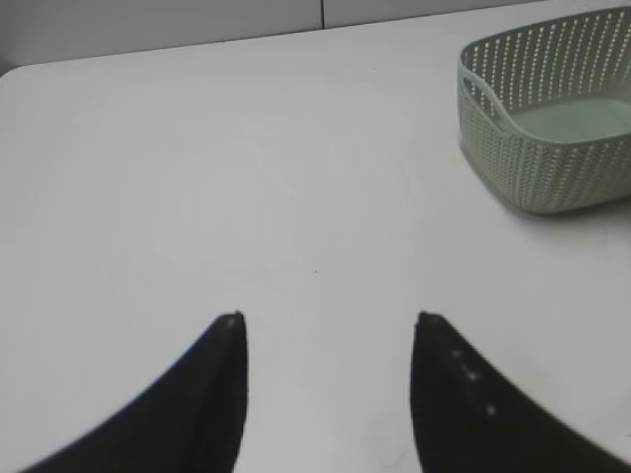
depth of the basket at 543,160
(Unit: inches) Just the number. 15.1
ok so the surface at 85,372 and the surface at 169,109, which one is further away from the camera in this shot surface at 169,109
Find the real distance, not the image one, between the surface at 61,90 and the basket at 543,160. (Unit: inches) Just the number. 19.3
Of the surface at 62,223 and the surface at 509,316, which has the smaller depth? surface at 509,316
Is it the case that the surface at 401,463 is closer to the camera than the surface at 61,90? yes
